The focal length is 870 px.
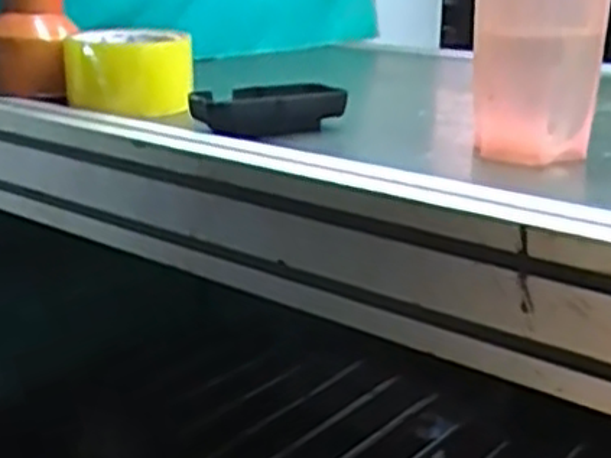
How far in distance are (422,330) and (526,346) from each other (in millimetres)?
55

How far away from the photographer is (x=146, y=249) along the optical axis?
0.564 m

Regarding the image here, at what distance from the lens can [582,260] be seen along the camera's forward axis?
15.12 inches

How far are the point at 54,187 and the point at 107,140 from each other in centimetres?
6.7

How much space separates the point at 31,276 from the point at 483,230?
429mm

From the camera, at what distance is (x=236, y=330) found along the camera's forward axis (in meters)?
1.152

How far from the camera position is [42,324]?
78.5 cm

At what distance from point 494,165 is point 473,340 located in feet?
0.486

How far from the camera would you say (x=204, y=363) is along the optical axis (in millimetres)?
1205

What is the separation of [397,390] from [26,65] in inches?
25.92

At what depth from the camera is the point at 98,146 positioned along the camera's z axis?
1.914 ft

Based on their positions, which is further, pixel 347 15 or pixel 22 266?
pixel 347 15

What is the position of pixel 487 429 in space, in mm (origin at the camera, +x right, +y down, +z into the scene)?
(213, 235, 1025)

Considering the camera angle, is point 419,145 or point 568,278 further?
point 419,145

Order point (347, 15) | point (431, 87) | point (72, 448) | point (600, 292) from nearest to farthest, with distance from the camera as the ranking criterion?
point (600, 292) < point (72, 448) < point (347, 15) < point (431, 87)

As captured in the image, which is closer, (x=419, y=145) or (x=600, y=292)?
(x=600, y=292)

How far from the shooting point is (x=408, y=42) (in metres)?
1.199

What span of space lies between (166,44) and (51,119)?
0.352 ft

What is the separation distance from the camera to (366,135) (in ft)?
4.044

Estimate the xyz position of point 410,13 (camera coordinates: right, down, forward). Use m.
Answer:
(0.144, -0.294, 1.200)

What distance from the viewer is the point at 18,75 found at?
2.363 feet

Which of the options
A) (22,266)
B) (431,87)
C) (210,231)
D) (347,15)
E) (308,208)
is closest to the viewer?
(308,208)

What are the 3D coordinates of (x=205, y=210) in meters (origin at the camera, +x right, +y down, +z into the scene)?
(-0.060, -0.011, 0.521)
